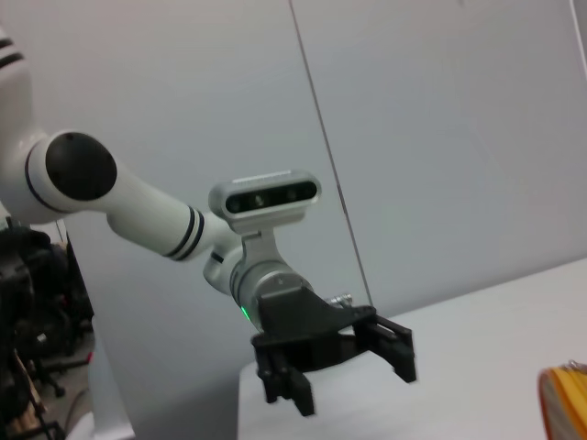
- Order the spot at pixel x=512, y=391 and the spot at pixel x=474, y=119 by distance to the camera: which is closest? Return JSON.
- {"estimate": "spot at pixel x=512, y=391"}
- Give me the depth of the spot at pixel x=238, y=82. In cm, please. Return JSON.
- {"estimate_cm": 83.2}
- What's farther from the viewpoint: the spot at pixel x=447, y=154 or the spot at pixel x=537, y=355? Return JSON.
- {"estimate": "spot at pixel x=447, y=154"}
- Let me know the depth of the spot at pixel x=359, y=52. In cm, please. Return JSON.
- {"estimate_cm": 83.8}
- What's the z-distance of the spot at pixel x=526, y=228 from the camera, in cm? Return JSON.
- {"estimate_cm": 90.2}
- Say how far the spot at pixel x=526, y=228 is from the spot at pixel x=238, y=82. In cm, please. Return JSON.
- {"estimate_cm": 51.3}
